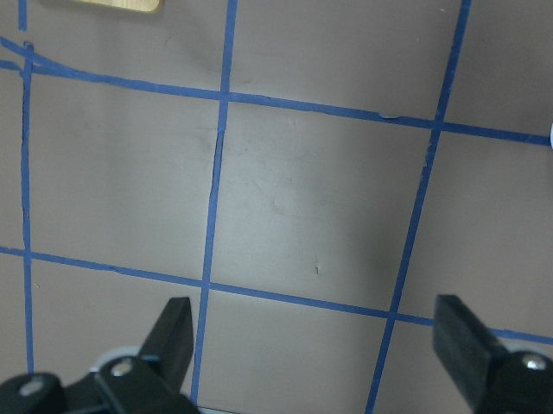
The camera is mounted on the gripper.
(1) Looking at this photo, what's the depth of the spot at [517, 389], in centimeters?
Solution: Maybe 8.6cm.
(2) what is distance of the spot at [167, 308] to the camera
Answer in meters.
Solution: The spot at [167, 308] sits about 0.133m away.
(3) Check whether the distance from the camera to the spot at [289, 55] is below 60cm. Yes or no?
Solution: Yes
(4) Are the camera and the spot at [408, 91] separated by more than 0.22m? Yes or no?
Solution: Yes
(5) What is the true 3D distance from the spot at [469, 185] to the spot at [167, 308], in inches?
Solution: Looks like 16.1in.
